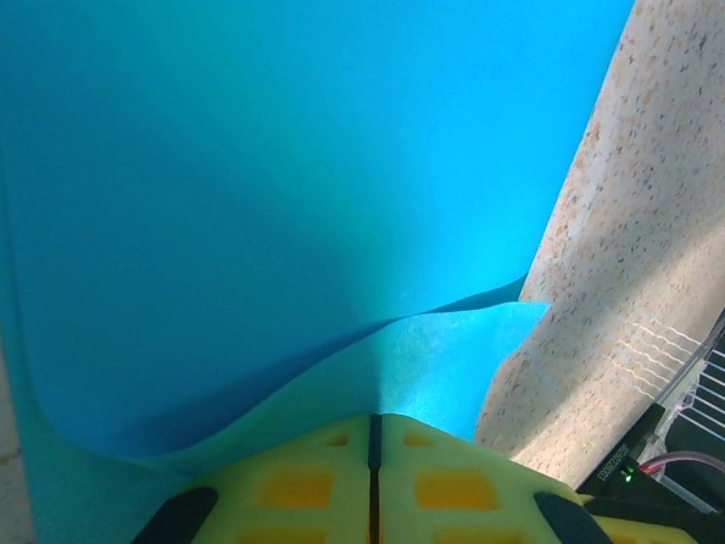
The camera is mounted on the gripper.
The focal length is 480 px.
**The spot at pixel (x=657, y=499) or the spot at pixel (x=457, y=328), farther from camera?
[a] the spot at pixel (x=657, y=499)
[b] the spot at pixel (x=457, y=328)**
a

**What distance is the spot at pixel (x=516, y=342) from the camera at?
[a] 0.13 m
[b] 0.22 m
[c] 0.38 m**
a

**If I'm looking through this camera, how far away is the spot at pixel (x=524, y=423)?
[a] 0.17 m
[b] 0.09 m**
a

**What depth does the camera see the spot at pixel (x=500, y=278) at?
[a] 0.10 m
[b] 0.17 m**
a

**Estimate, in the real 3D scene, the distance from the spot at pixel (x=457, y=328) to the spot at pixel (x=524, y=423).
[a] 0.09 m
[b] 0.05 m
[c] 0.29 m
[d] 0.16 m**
a

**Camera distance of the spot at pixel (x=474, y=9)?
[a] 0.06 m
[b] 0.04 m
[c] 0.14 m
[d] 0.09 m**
a

